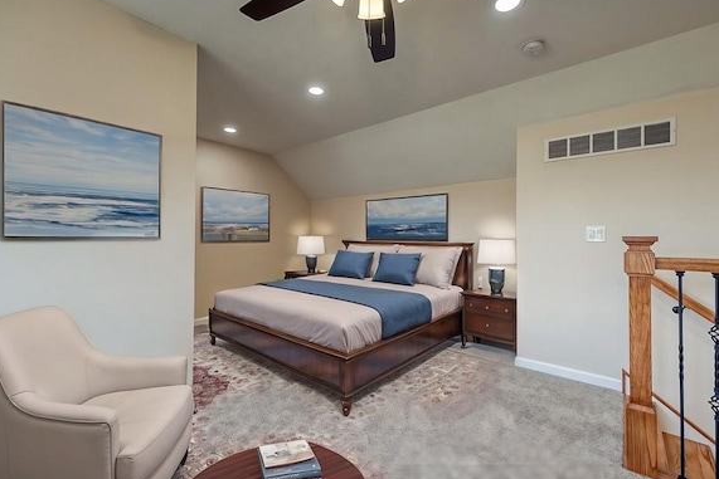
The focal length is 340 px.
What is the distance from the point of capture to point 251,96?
3408 mm

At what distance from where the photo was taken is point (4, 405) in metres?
1.40

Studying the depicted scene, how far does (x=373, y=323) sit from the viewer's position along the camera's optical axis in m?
2.77

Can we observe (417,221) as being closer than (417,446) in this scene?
No

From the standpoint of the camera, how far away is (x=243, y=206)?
17.4 feet

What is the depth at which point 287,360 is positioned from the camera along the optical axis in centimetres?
295

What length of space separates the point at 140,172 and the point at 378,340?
2.16 m

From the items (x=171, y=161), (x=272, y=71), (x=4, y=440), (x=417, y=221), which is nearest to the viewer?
(x=4, y=440)

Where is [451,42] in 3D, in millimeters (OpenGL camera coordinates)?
(682, 1473, -2463)

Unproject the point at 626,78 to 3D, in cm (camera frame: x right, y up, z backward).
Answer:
(210, 127, -263)

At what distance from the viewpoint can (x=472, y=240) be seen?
4.46 meters

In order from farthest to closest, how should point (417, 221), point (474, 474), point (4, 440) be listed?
point (417, 221)
point (4, 440)
point (474, 474)

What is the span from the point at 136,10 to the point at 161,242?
5.05ft

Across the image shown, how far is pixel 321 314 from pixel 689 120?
3.14 m

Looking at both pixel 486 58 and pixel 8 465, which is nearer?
pixel 8 465

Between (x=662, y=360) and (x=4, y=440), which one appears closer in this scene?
(x=4, y=440)

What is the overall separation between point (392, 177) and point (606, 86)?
275 cm

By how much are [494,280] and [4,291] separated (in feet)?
12.9

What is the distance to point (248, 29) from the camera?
91.7 inches

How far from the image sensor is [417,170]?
4.65 m

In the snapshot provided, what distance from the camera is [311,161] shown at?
542 cm

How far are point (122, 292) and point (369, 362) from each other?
181 cm

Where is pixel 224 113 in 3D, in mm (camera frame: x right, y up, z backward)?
(-1571, 1471, -3868)
